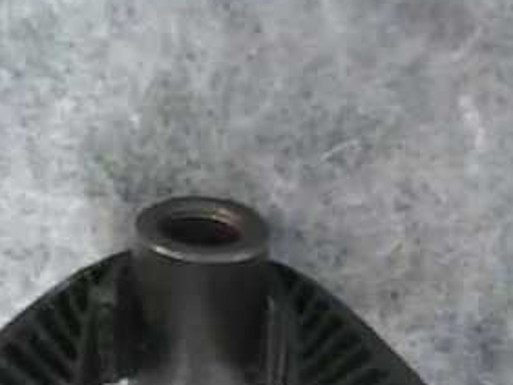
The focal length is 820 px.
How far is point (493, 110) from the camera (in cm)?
11.3
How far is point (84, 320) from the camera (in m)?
0.104
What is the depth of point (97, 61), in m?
0.113
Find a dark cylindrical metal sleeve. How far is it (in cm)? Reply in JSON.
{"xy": [199, 267], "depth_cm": 10.3}
